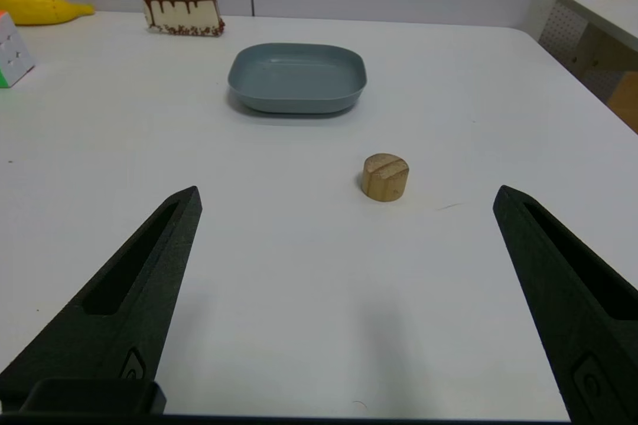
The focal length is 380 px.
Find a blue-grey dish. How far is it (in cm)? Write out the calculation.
Pixel: (290, 77)
Opposite edges: (228, 76), (366, 80)
Span in pixels = √((366 − 228)² + (80 − 76)²) = 138 px
Physical span ≈ 13.9 cm
Distance = focal length × physical span ÷ span in pixels = 380 × 13.9 ÷ 138 = 38.3 cm
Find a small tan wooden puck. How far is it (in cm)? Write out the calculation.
Pixel: (384, 169)
Opposite edges: (378, 200), (389, 154)
Span in pixels = √((389 − 378)² + (200 − 154)²) = 47 px
Physical span ≈ 3.5 cm
Distance = focal length × physical span ÷ span in pixels = 380 × 3.5 ÷ 47 = 28.3 cm
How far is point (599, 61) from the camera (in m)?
0.863
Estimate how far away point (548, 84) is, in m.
0.431
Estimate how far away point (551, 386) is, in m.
0.184
